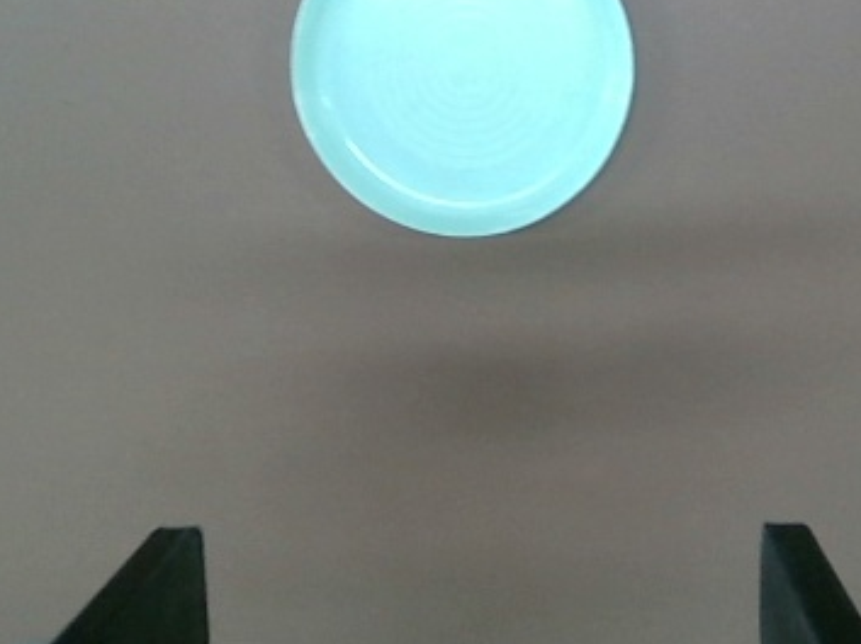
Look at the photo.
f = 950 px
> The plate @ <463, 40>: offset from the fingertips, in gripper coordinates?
Left by 3.4 cm / up by 11.3 cm / forward by 36.8 cm.
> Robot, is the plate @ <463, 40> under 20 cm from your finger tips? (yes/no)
No.
